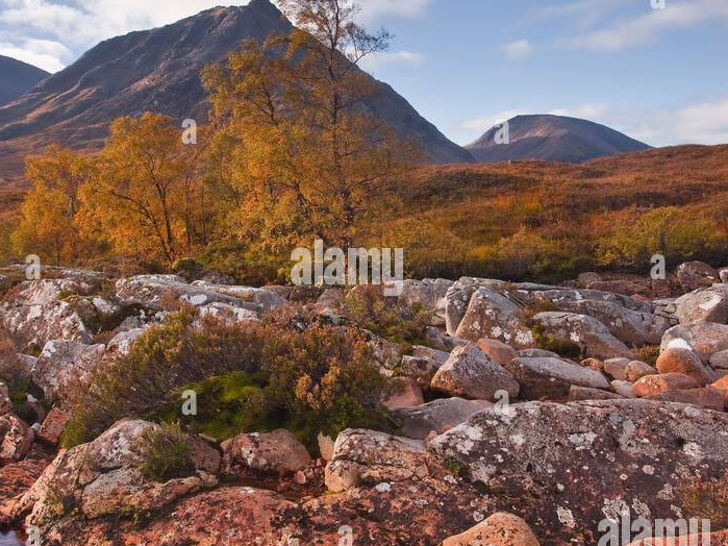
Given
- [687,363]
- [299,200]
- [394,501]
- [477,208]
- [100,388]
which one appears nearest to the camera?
[394,501]

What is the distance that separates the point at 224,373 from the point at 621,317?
1171 cm

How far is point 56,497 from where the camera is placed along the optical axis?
6752mm

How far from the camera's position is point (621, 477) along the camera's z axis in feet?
20.2

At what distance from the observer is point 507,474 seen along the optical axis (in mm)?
6386

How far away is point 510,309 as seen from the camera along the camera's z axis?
14911 mm

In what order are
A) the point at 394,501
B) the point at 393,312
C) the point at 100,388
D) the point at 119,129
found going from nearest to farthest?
the point at 394,501, the point at 100,388, the point at 393,312, the point at 119,129

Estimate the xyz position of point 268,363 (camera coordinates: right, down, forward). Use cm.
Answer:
(-142, 133, 853)

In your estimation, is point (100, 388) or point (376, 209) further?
point (376, 209)

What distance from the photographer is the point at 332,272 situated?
73.0 ft

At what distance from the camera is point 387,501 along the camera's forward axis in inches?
244

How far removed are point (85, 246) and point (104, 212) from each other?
718 cm

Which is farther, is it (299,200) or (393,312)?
(299,200)

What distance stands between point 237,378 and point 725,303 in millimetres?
13437

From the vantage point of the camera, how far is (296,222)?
2221 cm

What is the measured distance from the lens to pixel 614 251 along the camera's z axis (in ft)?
91.3

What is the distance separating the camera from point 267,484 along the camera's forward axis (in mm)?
7142

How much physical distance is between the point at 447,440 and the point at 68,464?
4.77m

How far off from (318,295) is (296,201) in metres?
3.84

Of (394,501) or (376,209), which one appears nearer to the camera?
(394,501)

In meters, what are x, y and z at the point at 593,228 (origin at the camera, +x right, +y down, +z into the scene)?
(12.60, -2.37, 33.24)

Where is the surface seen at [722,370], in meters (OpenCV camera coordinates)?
(6.87, 1.89, 11.43)

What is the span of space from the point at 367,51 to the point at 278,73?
13.5 feet
